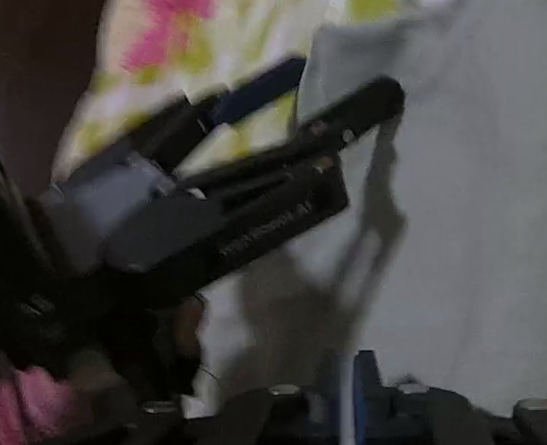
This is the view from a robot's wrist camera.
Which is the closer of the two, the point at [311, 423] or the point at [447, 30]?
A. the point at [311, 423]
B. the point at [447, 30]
A.
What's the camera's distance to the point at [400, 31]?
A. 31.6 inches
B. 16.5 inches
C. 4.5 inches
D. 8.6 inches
D.
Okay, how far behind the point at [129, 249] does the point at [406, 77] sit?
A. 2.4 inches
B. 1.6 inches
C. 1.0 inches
B.
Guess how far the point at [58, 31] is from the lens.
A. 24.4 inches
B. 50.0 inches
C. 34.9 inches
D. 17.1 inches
B.
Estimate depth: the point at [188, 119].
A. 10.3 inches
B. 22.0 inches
A.
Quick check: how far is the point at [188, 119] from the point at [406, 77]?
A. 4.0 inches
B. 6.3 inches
A.
